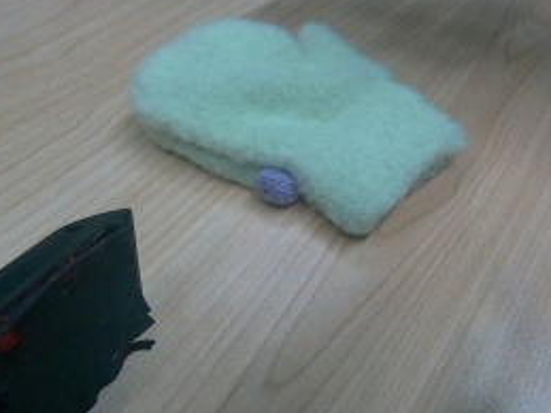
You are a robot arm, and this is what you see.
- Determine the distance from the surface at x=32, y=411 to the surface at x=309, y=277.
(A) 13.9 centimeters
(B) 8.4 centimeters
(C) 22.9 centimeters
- B
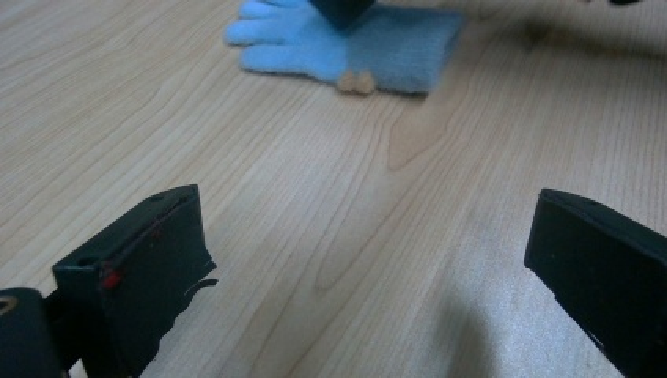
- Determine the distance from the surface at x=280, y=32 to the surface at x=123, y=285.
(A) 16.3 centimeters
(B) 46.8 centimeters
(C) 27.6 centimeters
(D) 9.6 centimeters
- A
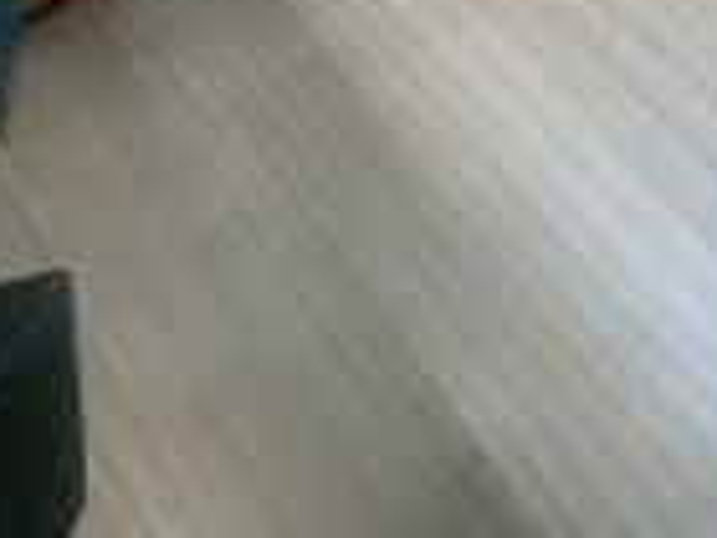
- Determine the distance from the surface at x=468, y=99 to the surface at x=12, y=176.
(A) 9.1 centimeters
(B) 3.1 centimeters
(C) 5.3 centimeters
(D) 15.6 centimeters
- A
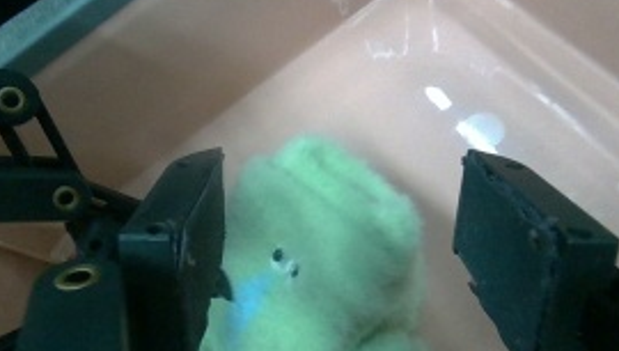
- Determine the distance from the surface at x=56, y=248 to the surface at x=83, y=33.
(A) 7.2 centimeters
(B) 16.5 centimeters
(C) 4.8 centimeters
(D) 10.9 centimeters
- D
